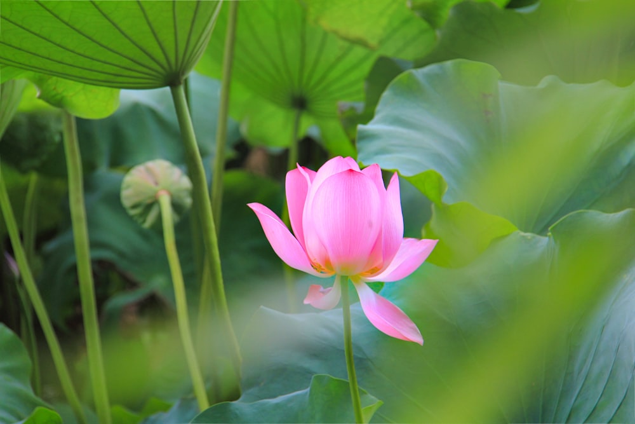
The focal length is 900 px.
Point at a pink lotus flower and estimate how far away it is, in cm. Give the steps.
Location: (347, 237)
Endpoints: (294, 170), (422, 342)
Apparent size = sqrt((422 - 294)^2 + (342 - 170)^2) = 214 px
Actual size: about 20.2 cm
Depth = focal length * actual size / apparent size = 900 * 20.2 / 214 = 85.0 cm
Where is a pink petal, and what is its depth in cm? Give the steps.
Location: (307, 213)
Endpoints: (311, 259), (334, 157)
Apparent size = sqrt((334 - 311)^2 + (259 - 157)^2) = 105 px
Actual size: about 9.9 cm
Depth = focal length * actual size / apparent size = 900 * 9.9 / 105 = 84.9 cm
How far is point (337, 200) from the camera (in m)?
0.830
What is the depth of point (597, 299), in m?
1.081
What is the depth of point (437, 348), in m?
1.106
